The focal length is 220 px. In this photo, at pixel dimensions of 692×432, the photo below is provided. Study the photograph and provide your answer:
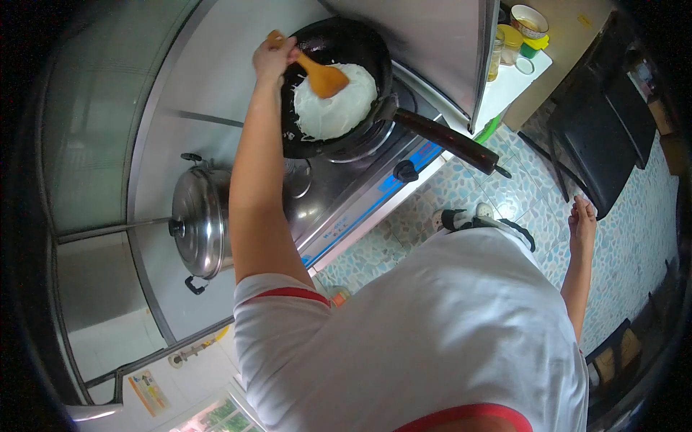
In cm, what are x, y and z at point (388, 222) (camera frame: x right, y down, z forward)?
(23.5, -1.6, 137.4)

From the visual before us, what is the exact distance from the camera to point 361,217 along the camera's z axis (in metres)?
0.553

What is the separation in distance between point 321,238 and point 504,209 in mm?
1048

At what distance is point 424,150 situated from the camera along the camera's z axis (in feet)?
1.436

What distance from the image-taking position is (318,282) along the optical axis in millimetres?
1604

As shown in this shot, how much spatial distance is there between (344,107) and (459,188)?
943 mm

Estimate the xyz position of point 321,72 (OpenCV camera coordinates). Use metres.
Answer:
(-0.059, -0.305, 0.368)

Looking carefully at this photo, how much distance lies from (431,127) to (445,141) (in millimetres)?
28

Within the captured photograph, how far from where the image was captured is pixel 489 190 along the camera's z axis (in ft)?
3.474

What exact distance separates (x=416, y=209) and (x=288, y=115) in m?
1.004

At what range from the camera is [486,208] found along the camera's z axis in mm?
1060

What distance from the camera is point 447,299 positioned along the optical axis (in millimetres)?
200

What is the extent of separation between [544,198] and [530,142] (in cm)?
32.5

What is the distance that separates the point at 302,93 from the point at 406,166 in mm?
305

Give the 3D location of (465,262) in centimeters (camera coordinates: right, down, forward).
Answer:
(14.0, 4.6, 24.5)

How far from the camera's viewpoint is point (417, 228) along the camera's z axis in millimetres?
1288

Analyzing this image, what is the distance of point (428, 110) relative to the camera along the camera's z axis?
15.54 inches

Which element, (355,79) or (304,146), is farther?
(304,146)

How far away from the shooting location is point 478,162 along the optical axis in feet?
0.811
